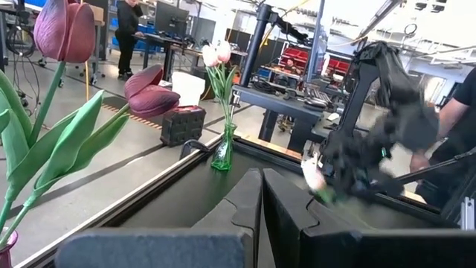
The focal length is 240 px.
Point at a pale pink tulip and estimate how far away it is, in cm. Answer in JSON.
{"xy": [209, 52], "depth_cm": 53.1}
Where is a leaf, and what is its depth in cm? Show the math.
Pixel: (100, 141)
Opposite edges: (72, 166), (126, 115)
Size in pixels = sqrt((126 - 72)^2 + (166 - 115)^2) = 74 px
Actual size: about 6.0 cm
Depth = focal length * actual size / size in pixels = 240 * 6.0 / 74 = 19.5 cm
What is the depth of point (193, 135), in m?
2.747
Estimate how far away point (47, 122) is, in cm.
239.9
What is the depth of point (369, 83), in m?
0.686
